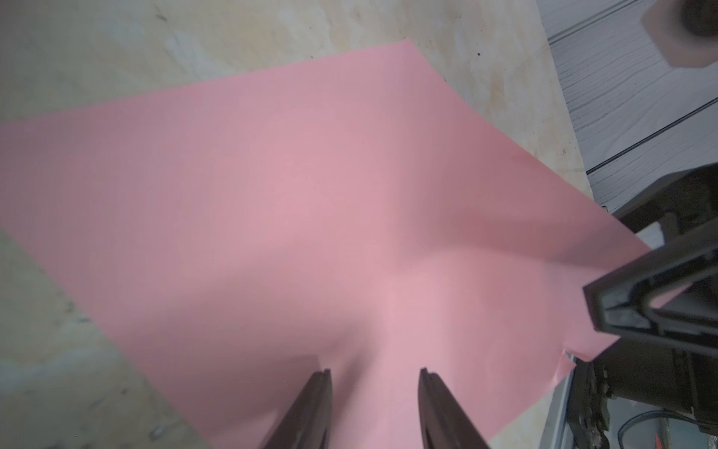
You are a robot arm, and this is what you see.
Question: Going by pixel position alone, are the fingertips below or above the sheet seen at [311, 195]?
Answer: below

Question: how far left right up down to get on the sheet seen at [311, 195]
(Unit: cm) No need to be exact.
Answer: left 2 centimetres, up 6 centimetres

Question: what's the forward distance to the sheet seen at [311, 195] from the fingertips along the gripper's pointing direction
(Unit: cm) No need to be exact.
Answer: 4 centimetres

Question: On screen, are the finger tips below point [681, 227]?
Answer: yes

